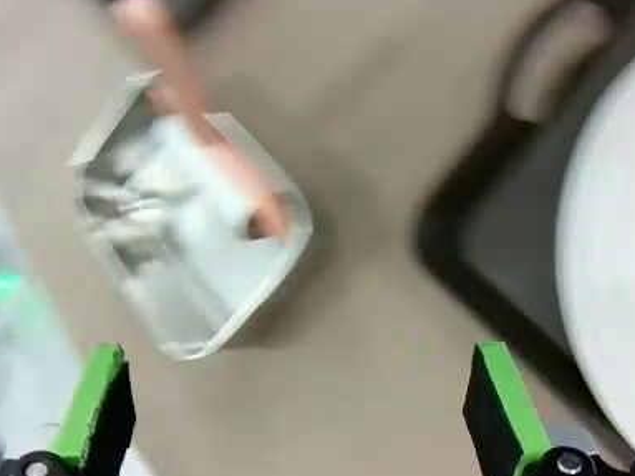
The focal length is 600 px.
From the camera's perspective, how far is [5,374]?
0.739 m

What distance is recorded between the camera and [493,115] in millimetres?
340

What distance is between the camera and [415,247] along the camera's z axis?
12.67 inches

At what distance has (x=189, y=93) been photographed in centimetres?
32.7

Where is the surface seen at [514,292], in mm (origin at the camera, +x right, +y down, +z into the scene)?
(109, 31, 320)

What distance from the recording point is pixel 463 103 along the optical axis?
354 mm

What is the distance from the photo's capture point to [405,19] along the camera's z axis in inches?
14.98

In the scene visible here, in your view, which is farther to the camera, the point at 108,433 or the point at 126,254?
the point at 126,254

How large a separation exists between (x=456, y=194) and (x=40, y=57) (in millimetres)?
466

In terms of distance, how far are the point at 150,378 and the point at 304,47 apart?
269 millimetres

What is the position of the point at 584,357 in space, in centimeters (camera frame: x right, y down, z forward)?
(13.3, 6.1, 27.7)

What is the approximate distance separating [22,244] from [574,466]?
0.543 meters

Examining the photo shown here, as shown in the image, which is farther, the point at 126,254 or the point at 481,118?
the point at 126,254

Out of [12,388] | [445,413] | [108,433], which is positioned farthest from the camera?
[12,388]

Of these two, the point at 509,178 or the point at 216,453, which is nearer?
the point at 509,178

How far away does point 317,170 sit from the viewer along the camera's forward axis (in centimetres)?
39.4

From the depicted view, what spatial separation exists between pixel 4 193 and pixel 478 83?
0.468 metres

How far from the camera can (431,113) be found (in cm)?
36.3

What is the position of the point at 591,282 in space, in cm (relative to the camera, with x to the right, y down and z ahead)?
(13.8, 2.4, 28.4)

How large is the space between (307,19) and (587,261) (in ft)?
0.850

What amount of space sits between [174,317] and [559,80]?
28.3 cm

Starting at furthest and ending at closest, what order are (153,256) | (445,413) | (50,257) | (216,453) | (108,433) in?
(50,257) > (153,256) > (216,453) > (445,413) > (108,433)

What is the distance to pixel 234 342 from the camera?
1.321 ft
